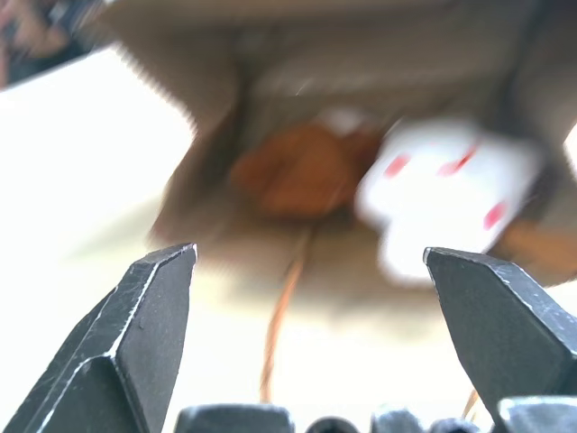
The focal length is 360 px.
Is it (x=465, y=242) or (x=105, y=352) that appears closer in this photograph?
(x=105, y=352)

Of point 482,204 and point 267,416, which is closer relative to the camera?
point 267,416

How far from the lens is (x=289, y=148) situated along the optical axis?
19.2 centimetres

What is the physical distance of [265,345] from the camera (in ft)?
0.495

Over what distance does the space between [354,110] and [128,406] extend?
181 millimetres

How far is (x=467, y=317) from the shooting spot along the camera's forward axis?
0.082m

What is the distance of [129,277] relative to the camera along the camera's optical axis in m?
0.072

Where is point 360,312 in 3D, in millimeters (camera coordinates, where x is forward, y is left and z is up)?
(151, -31, -41)

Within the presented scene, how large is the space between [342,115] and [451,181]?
7.4cm

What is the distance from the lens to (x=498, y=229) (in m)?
0.147

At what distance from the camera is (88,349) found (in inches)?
2.24

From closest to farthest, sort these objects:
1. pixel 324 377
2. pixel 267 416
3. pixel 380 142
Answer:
pixel 267 416 < pixel 324 377 < pixel 380 142

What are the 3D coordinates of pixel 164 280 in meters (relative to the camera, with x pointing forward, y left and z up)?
(0.077, 0.027, -0.014)

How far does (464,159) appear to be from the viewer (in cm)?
15.9

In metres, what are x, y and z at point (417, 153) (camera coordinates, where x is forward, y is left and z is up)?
(0.168, -0.062, 0.030)

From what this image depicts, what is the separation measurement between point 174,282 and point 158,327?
0.014 metres

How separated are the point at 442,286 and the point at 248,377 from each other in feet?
0.290

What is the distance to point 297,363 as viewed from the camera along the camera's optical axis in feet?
0.471

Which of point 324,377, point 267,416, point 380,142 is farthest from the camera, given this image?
point 380,142

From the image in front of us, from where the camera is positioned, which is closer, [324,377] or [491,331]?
[491,331]

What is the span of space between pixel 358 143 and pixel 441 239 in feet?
0.224

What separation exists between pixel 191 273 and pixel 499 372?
0.249 ft

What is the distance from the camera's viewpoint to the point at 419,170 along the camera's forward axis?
16.4 centimetres
